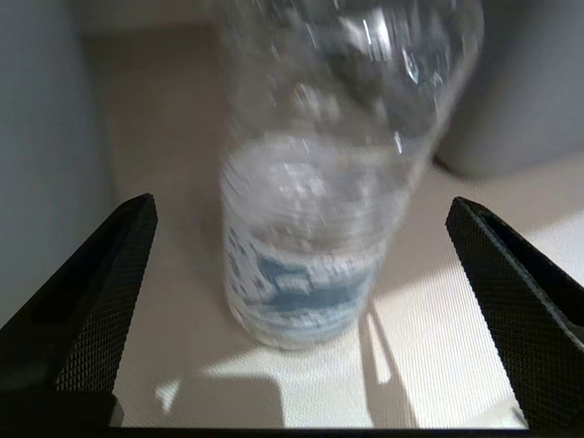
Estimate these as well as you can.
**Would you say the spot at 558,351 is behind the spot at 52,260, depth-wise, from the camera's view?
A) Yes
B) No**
B

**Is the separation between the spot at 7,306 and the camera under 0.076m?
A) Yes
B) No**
B

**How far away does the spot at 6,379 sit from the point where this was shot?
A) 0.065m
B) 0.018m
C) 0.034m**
A

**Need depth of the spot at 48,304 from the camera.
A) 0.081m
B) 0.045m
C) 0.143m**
A

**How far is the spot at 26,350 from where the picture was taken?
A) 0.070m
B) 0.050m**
A

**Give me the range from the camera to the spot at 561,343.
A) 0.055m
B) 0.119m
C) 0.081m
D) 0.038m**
C

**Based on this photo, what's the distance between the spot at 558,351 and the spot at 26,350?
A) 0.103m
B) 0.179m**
A

